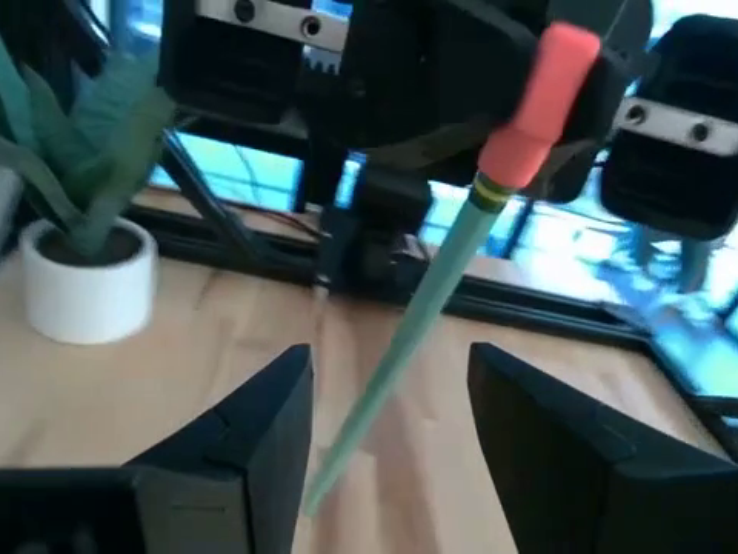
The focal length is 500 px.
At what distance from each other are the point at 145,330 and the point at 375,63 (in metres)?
0.362

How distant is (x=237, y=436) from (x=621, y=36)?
0.470 feet

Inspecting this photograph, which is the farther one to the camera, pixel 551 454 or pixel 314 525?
pixel 314 525

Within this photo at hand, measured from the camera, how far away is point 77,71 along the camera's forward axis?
43.9 cm

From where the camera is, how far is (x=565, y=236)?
3.515m

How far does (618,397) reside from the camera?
1.778ft

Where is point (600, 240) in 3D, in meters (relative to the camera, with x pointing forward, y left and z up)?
(3.473, -1.592, 0.249)

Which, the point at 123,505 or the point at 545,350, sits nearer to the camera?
the point at 123,505

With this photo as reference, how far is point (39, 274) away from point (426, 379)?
1.122 ft

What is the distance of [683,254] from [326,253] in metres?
3.124

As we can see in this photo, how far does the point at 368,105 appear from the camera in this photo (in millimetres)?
157

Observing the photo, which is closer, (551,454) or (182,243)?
(551,454)

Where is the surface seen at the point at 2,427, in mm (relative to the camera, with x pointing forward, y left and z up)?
(319, 244, -100)

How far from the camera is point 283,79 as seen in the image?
0.159 metres

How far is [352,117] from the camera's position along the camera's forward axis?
0.522 feet

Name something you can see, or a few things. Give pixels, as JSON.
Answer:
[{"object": "green pencil", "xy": [426, 316]}]

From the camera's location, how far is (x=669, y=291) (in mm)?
3149

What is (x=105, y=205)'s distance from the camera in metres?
0.364
